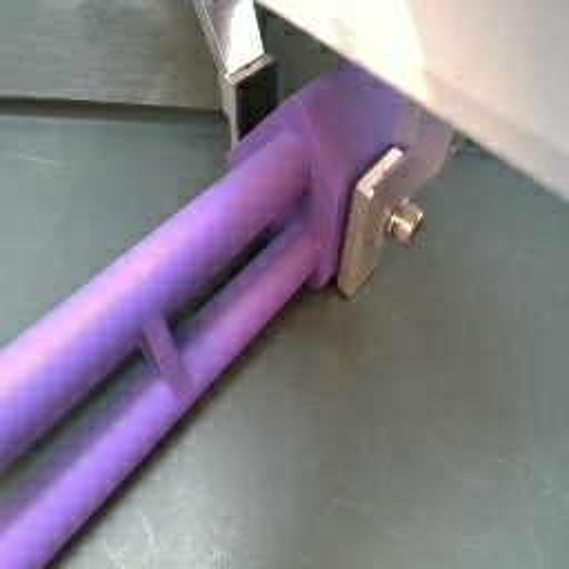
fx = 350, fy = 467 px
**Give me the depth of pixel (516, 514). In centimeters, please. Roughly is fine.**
From the lens, pixel (516, 514) is about 10 centimeters away.

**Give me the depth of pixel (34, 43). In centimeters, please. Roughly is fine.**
From the lens, pixel (34, 43) is about 17 centimeters away.

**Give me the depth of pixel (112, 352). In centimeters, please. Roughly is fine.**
From the lens, pixel (112, 352) is about 8 centimeters away.

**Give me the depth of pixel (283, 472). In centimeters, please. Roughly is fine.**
From the lens, pixel (283, 472) is about 10 centimeters away.

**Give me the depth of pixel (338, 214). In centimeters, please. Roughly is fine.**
From the lens, pixel (338, 214) is about 11 centimeters away.

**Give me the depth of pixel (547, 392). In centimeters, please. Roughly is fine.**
From the lens, pixel (547, 392) is about 12 centimeters away.

